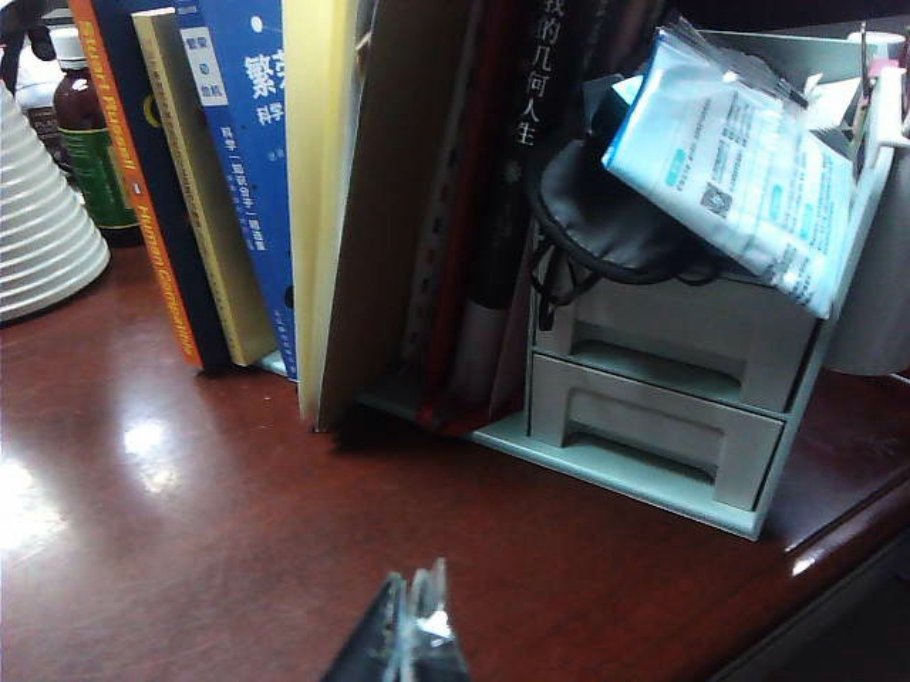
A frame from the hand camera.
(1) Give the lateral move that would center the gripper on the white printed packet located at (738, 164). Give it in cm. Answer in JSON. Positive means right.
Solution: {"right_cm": 10.6}
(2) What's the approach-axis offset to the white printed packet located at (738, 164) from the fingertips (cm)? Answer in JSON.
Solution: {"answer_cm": 17.7}
